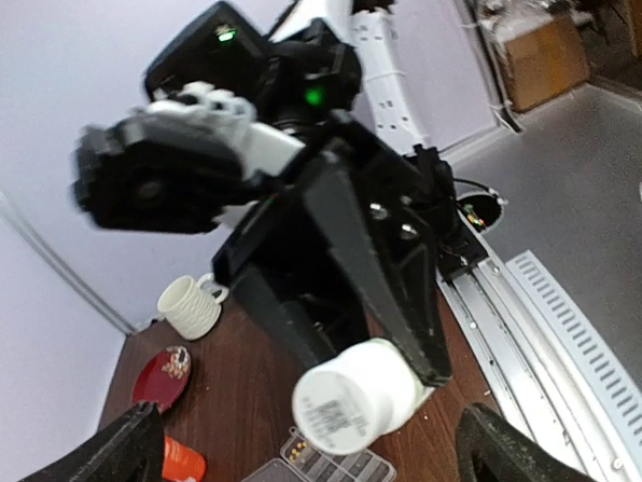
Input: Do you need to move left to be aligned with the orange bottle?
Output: yes
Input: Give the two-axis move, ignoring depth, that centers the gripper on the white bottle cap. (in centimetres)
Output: right by 1.0 cm / up by 1.7 cm
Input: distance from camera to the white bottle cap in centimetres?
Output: 8.3 cm
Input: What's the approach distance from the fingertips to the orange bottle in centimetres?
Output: 16.9 cm
